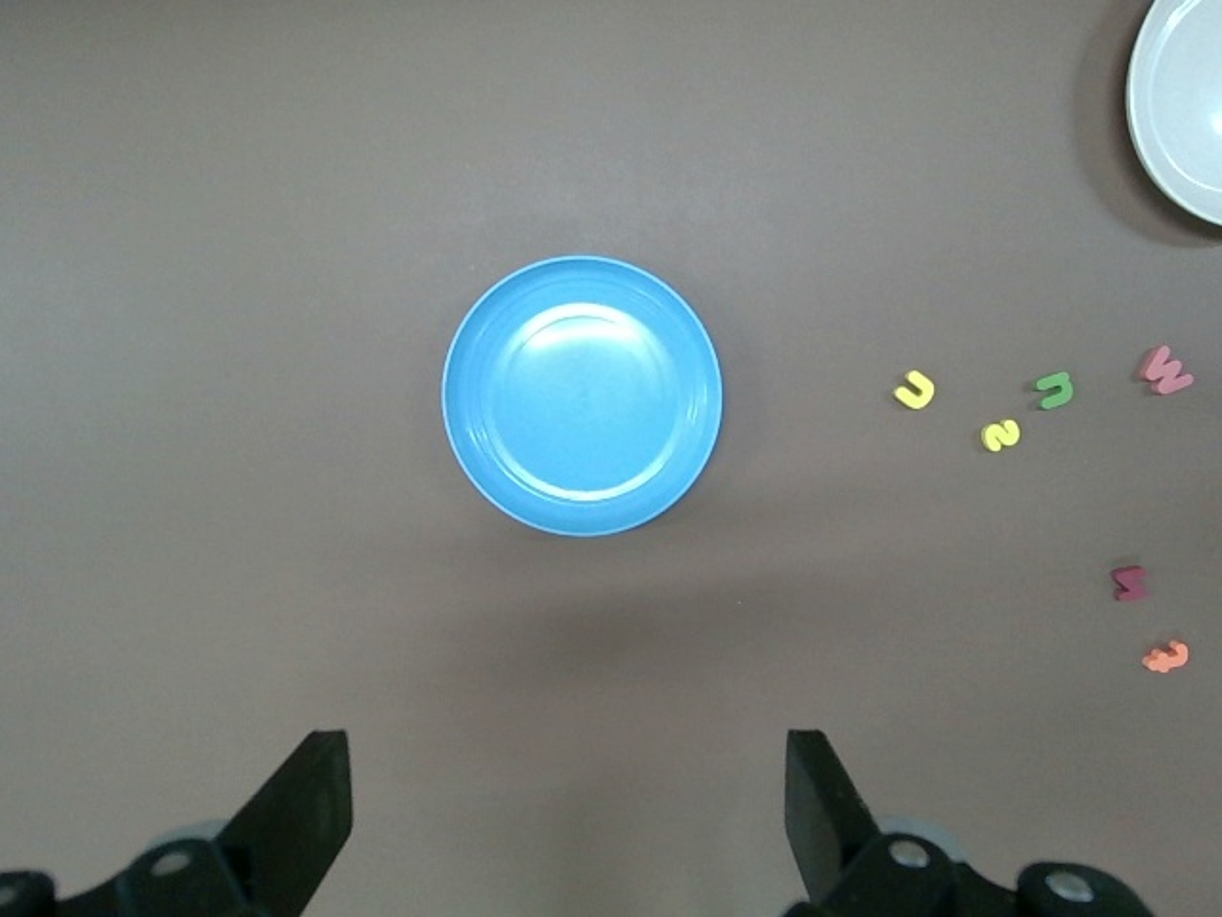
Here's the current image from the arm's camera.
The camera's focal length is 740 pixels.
Q: Looking at the picture, what's the actual width of the blue plate at (583,377)?
A: roughly 0.195 meters
Q: depth of the blue plate at (583,377)
A: roughly 0.536 meters
